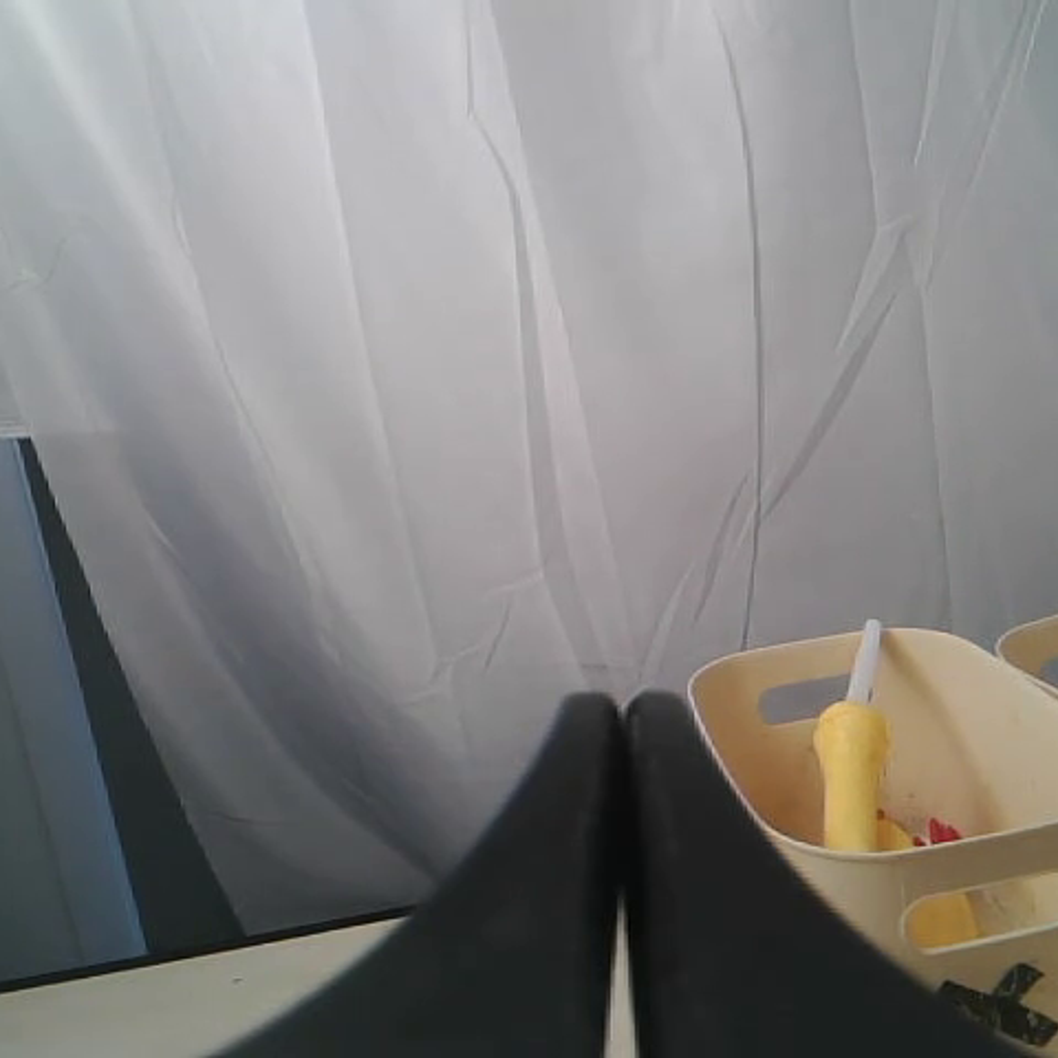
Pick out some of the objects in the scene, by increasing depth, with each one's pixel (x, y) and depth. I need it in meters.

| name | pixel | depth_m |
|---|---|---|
| yellow object | [942, 920] | 0.535 |
| yellow object | [851, 741] | 0.593 |

